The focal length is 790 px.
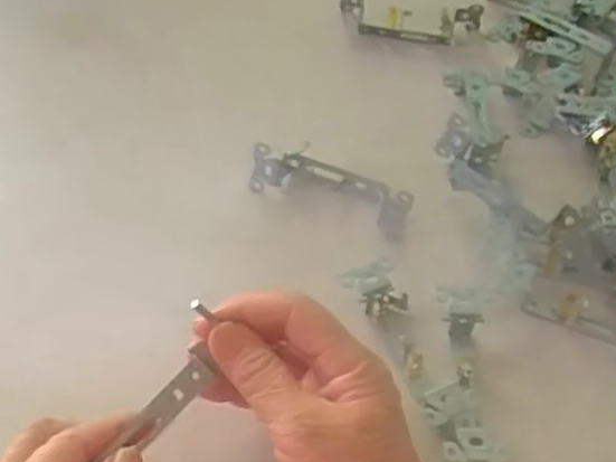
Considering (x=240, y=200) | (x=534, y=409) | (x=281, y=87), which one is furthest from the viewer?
(x=281, y=87)

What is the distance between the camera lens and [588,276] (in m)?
0.468

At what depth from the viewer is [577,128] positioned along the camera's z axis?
1.739 ft

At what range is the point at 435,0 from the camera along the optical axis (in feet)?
2.064

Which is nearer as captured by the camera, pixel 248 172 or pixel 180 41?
pixel 248 172

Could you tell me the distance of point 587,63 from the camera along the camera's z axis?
0.579 meters

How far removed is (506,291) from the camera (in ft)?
1.478

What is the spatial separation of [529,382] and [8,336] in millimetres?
301

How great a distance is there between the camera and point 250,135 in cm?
54.5

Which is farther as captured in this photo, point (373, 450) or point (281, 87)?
point (281, 87)

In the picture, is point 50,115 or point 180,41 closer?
point 50,115

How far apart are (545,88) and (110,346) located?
13.14 inches

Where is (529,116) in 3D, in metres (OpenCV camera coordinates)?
(0.151, -0.076, 0.555)

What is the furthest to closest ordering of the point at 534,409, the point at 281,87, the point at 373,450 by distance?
the point at 281,87, the point at 534,409, the point at 373,450

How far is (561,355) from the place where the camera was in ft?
1.467

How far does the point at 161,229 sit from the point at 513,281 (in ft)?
0.718

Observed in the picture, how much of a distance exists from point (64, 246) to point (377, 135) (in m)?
0.219

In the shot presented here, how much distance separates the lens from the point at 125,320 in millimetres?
461

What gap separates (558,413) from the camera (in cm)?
42.6

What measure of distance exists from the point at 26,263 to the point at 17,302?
0.092ft

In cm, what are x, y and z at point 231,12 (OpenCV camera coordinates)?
(-6.0, -16.7, 63.6)

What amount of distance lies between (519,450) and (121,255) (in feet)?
0.862

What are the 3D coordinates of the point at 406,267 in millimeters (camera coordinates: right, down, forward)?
(61, 24, 493)
